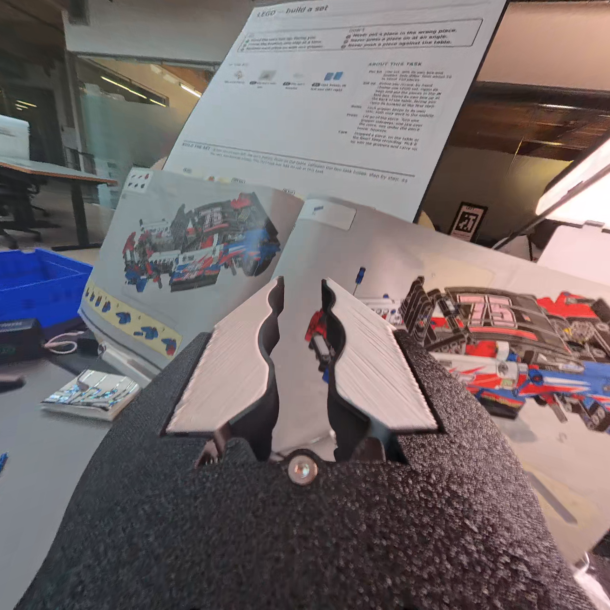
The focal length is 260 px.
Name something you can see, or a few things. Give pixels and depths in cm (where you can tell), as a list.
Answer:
- blue bin (36, 284)
- printed sheet (330, 99): 24.6 cm
- small shiny booklet (92, 392): 39.4 cm

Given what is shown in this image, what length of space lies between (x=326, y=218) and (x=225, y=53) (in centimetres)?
463.2

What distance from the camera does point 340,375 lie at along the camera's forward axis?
77mm

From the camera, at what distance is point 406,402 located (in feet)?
0.228

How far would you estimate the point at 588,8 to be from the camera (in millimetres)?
2156

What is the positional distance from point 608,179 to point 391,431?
286 mm

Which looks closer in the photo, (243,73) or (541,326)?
(541,326)

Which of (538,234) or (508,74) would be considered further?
(508,74)

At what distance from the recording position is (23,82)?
13.696 feet

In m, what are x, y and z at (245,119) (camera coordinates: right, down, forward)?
(-0.063, -0.196, 0.271)

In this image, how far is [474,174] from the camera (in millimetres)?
2837

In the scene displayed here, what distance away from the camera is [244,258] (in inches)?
8.44

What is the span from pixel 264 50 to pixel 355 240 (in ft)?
0.916

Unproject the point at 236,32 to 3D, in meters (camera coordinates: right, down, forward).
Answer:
(-0.868, -3.439, 3.231)

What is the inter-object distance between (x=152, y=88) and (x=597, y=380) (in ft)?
19.567

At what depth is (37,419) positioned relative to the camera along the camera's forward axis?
352mm

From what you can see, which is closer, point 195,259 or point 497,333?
point 497,333

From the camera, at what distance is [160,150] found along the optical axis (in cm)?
436.5
